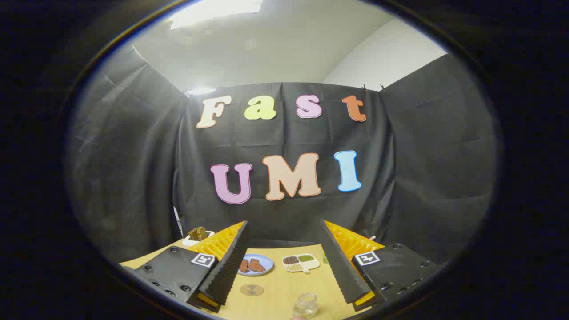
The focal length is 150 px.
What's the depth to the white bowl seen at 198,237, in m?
Estimated at 0.497 m.
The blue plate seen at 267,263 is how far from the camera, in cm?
It's roughly 52.6 cm from the lens.
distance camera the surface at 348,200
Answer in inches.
The surface at 348,200 sits about 33.6 in away.
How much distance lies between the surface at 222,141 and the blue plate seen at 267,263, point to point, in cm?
Estimated: 92.1 cm.
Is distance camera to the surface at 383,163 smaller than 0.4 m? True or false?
false
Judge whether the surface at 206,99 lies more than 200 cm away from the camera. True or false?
false
